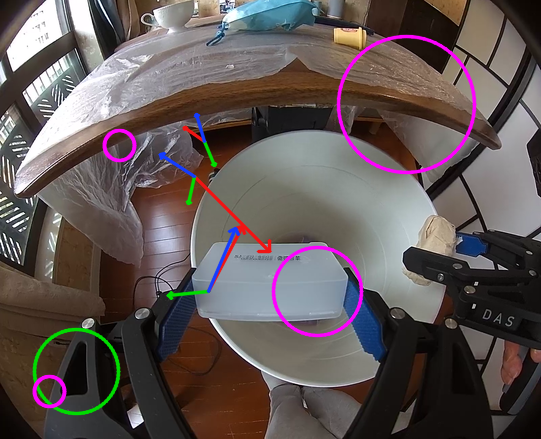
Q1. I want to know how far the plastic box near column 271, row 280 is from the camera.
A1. Around 97 mm

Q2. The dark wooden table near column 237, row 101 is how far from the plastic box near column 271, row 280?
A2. Around 110 mm

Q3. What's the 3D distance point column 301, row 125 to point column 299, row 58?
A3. Around 89 mm

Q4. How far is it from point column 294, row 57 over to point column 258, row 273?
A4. Around 178 mm

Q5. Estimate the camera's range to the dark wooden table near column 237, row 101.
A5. Around 118 mm

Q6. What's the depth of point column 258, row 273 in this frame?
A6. Around 103 mm

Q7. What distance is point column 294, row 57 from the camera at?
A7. Around 142 mm

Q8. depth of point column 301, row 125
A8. Around 224 mm

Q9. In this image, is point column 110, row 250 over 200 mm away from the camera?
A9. Yes

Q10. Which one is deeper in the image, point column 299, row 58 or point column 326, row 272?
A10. Point column 299, row 58

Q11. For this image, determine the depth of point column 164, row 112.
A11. Around 109 mm

